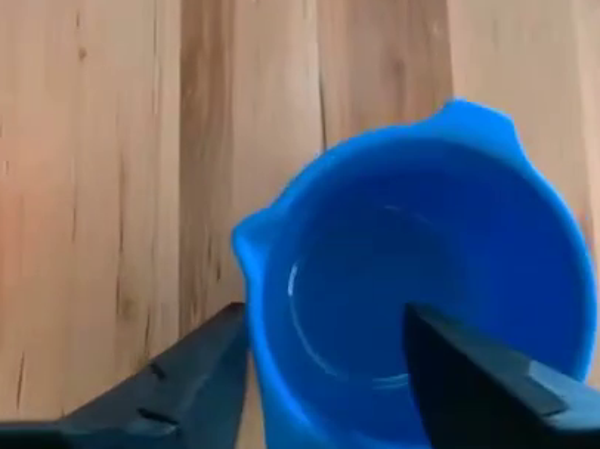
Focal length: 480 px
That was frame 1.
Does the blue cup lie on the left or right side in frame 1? right
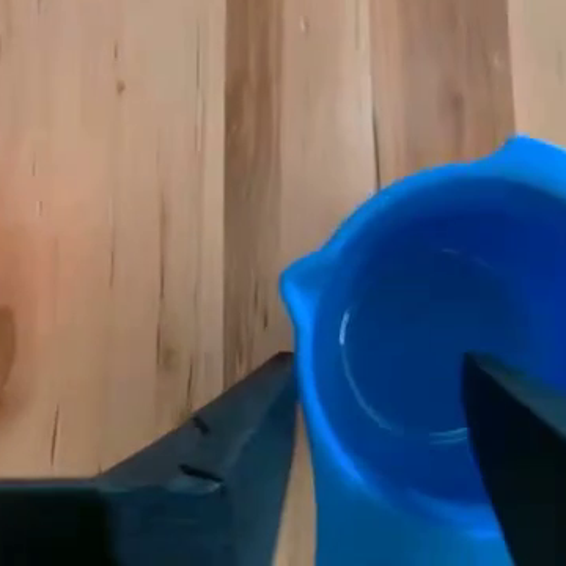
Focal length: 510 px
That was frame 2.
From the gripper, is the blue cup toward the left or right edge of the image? right
